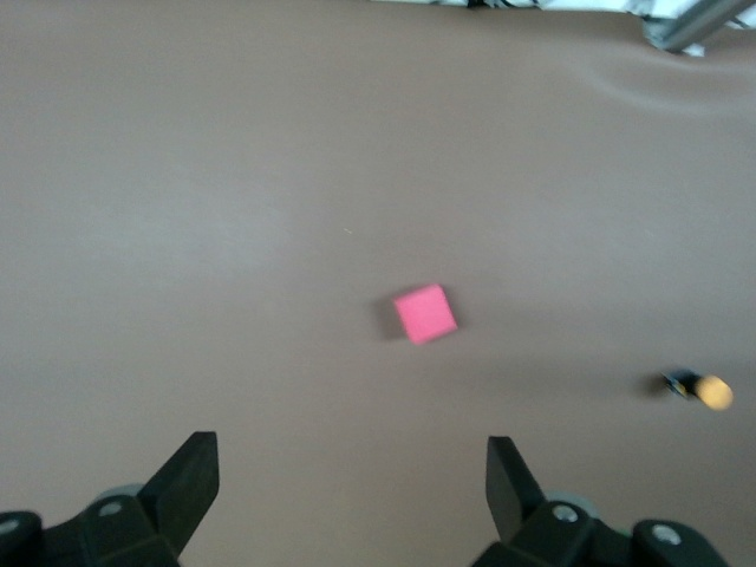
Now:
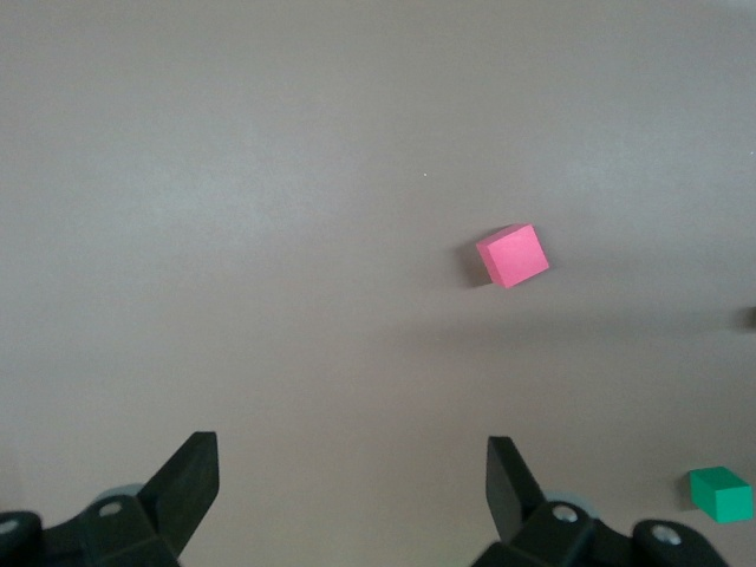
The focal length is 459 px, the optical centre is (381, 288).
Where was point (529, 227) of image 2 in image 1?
[439, 288]
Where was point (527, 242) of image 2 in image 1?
[436, 302]
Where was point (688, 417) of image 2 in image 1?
[592, 479]
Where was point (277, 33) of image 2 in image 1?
[216, 93]
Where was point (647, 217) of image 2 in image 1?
[555, 284]
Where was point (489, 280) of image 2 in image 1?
[403, 335]
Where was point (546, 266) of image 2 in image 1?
[453, 325]
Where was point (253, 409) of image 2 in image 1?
[164, 449]
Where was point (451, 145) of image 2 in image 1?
[373, 206]
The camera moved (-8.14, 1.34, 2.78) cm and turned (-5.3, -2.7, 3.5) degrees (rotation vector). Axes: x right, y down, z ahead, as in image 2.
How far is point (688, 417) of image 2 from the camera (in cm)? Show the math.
Match in image 1: (592, 479)
Lens distortion: small
Corrected for the turn = (592, 479) rotated by (5.3, 2.7, -3.5) degrees = (621, 421)
Disparity in x = 621 − 688 = -67 px
Pixels from centre = 621 − 381 = 240 px
Depth = (focal length × move right − pixels from centre × move ahead) ÷ disparity = (459 × (-8.14) − 240 × 2.78) ÷ (-67) = (-3736.26 − 667.2) ÷ (-67) = -4403.46 ÷ (-67) = 65.7 cm
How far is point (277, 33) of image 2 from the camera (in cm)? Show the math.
Match in image 1: (216, 93)
Lens distortion: small
Corrected for the turn = (216, 93) rotated by (5.3, 2.7, -3.5) degrees = (220, 55)
Disparity in x = 220 − 277 = -57 px
Pixels from centre = 220 − 381 = -161 px
Depth = (focal length × move right − pixels from centre × move ahead) ÷ disparity = (459 × (-8.14) − (-161) × 2.78) ÷ (-57) = (-3736.26 − (-447.58)) ÷ (-57) = -3288.68 ÷ (-57) = 57.7 cm
